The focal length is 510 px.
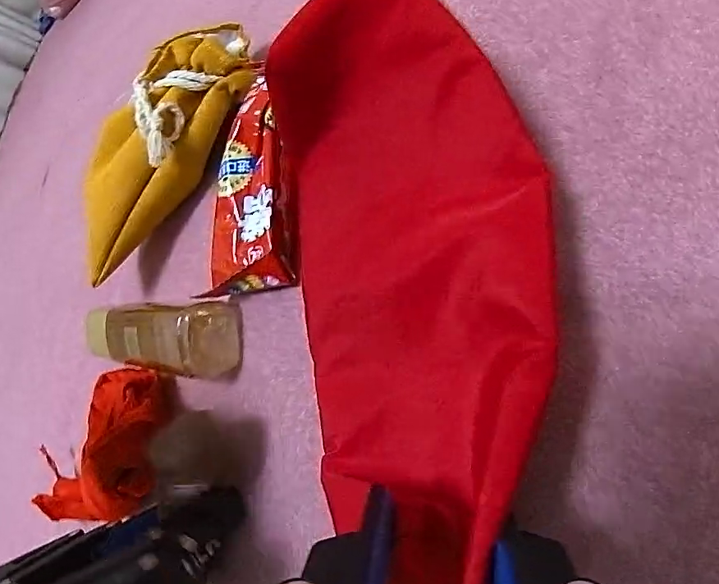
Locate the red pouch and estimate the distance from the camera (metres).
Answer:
(429, 282), 0.144 metres

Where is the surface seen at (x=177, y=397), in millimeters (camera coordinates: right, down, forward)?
(-90, 48, 231)

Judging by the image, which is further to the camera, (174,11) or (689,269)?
(174,11)

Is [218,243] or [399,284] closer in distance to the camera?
[399,284]

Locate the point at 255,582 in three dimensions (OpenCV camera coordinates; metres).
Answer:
(-0.046, 0.114, 0.175)

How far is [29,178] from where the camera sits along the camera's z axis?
24.33 inches

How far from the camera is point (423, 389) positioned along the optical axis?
13.8cm

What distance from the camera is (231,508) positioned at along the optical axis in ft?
0.57

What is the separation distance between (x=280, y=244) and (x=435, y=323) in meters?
0.07

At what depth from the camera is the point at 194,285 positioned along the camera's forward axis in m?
0.24

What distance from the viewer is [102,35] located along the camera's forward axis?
0.58 meters

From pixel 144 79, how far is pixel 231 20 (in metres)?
0.11

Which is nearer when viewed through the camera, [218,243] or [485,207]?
[485,207]

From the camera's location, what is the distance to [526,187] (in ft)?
0.43

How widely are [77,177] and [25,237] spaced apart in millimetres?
191

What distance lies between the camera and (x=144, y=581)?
0.403ft

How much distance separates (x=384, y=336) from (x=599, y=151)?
84 millimetres

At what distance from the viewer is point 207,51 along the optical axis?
22.0cm
